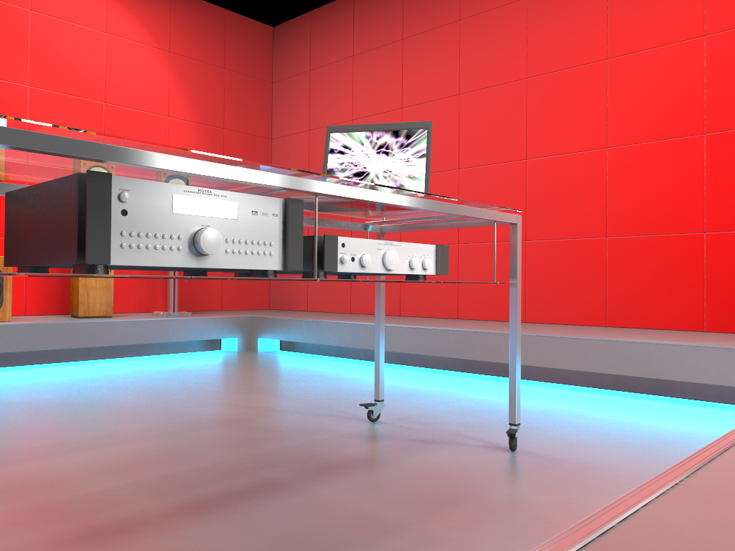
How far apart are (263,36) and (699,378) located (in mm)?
4526

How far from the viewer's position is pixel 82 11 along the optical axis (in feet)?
14.5

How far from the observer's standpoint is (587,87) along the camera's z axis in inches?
144

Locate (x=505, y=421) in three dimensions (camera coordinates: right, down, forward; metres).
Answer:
(0.48, 0.51, 2.21)

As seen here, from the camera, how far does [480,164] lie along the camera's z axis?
13.5 ft

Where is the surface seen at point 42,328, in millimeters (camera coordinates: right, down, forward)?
(-1767, 291, 3462)

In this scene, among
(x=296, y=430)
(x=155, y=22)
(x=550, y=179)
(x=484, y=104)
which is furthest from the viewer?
(x=155, y=22)

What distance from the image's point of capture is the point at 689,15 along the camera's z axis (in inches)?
129

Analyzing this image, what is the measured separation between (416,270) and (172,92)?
3982mm

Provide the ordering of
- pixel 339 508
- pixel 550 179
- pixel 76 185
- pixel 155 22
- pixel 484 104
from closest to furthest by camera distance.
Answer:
pixel 76 185 → pixel 339 508 → pixel 550 179 → pixel 484 104 → pixel 155 22

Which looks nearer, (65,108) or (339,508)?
(339,508)

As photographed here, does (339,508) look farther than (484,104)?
No

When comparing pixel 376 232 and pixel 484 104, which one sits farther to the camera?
pixel 484 104

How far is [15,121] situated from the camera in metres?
0.86

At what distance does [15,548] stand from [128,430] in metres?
0.91

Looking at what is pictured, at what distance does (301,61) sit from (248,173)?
14.9ft

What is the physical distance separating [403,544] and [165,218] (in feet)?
2.34

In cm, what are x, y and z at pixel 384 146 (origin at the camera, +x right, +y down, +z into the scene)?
(5, -40, 197)

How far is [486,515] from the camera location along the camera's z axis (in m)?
1.30

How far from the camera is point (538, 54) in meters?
3.86

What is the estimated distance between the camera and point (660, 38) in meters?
3.37

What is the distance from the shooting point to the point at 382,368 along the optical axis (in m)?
2.19

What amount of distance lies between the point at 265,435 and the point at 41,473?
0.64m
